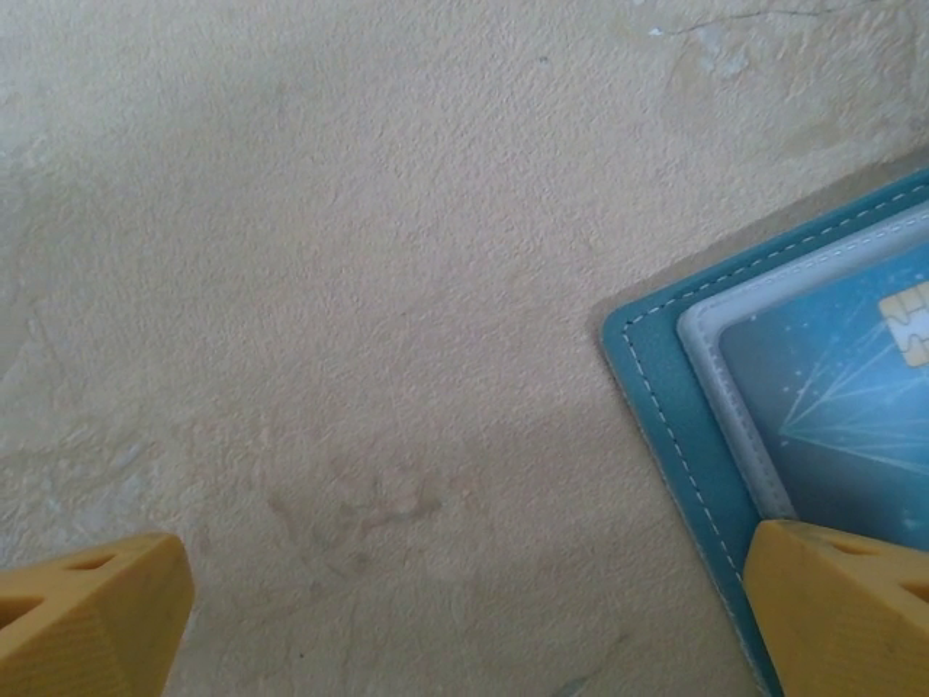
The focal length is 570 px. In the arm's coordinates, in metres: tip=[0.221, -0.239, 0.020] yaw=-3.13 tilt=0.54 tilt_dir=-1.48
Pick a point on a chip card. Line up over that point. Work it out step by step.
Chip card: pixel (849, 392)
Where the gripper would land: (465, 541)
Gap right in the picture ~ 0.062 m
Gap up in the picture ~ 0.026 m
Picture right, in the arm's axes = (cos(yaw), sin(yaw)) = (cos(-3.13), sin(-3.13)) = (-1.000, -0.012)
Picture up, in the arm's axes = (-sin(yaw), cos(yaw)) = (0.012, -1.000)
Move = gap right * picture right + gap up * picture up = 0.062 * (-1.000, -0.012) + 0.026 * (0.012, -1.000) = (-0.062, -0.027) m
New position = tip + move = (0.221, -0.239) + (-0.062, -0.027) = (0.159, -0.266) m
Length of the move = sqrt((-0.062)**2 + (-0.027)**2) = 0.068 m
Already lined up (within 0.02 m)? 0.068 >= 0.02, so no
